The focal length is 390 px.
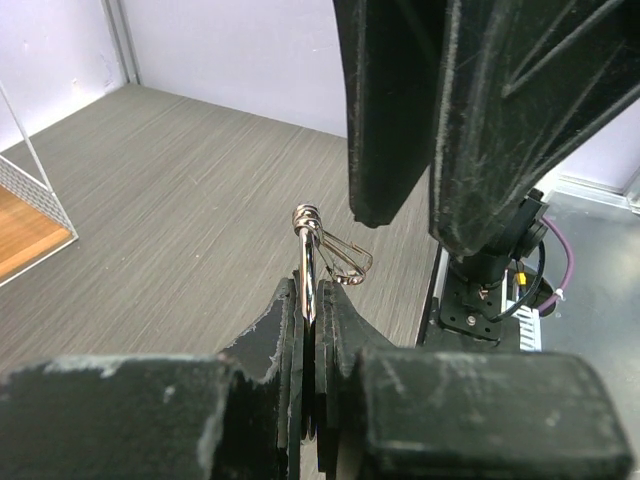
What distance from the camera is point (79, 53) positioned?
73.2 cm

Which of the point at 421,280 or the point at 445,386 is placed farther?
the point at 421,280

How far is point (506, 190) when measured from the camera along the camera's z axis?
9.0 centimetres

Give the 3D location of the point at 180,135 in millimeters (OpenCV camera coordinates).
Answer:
(-253, -192, 703)

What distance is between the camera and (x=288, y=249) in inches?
20.57

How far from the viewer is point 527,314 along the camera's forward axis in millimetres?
475

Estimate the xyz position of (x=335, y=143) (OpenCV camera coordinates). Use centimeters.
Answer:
(2.7, -18.2, 72.4)

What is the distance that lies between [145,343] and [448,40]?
1.373 feet

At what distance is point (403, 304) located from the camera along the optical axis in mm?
474

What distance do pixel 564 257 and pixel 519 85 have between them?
0.559 meters

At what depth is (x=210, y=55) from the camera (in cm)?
76.0

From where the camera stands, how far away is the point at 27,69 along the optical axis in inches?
25.75

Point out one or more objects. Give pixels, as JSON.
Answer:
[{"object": "thin silver keyring", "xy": [308, 255]}]

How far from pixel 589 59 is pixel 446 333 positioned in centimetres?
39.1

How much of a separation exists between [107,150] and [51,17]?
0.253 metres

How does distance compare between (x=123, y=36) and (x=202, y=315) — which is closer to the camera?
(x=202, y=315)

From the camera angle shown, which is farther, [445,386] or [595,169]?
[595,169]

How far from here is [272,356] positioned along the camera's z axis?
77 millimetres
